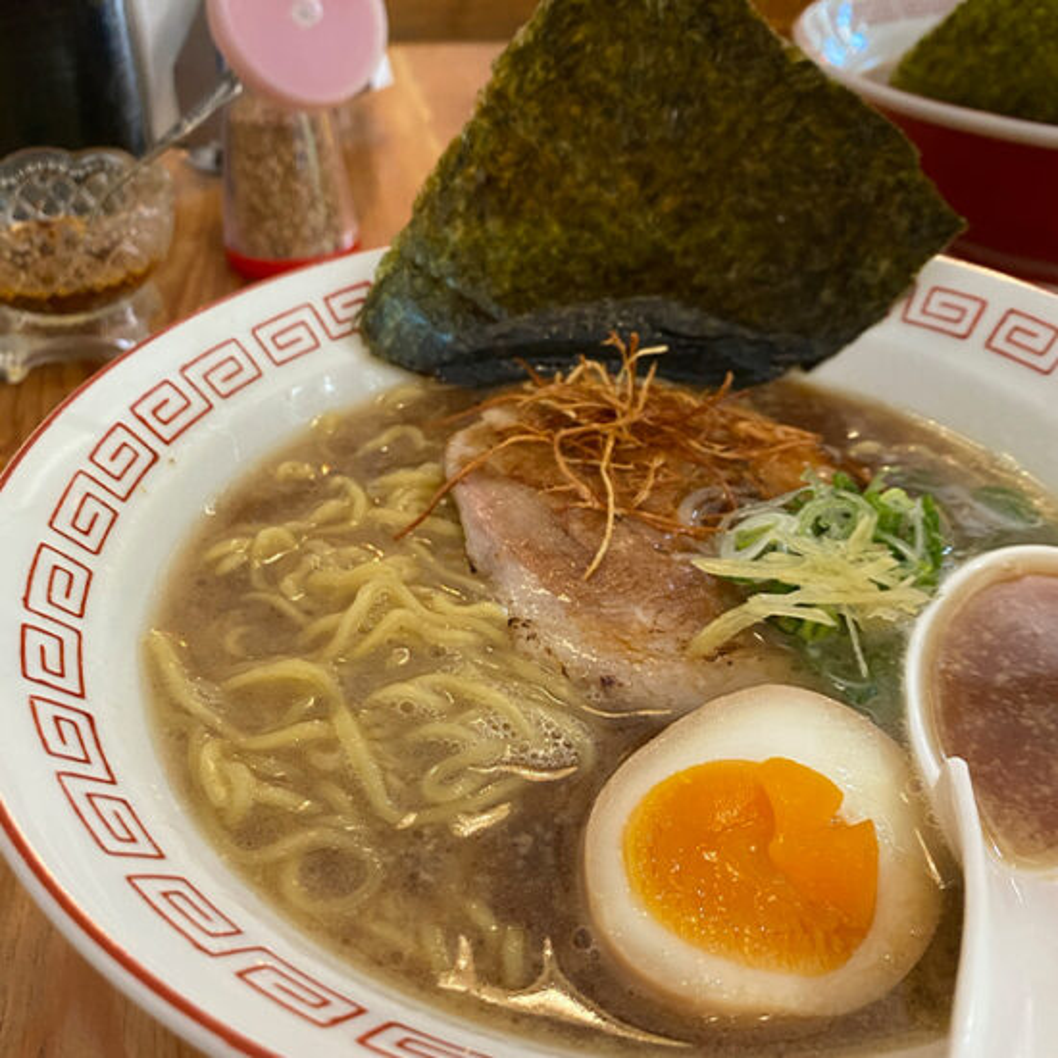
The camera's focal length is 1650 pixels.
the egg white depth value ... 9.0 inches
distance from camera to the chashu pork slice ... 10.4 inches
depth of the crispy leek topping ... 11.6 inches
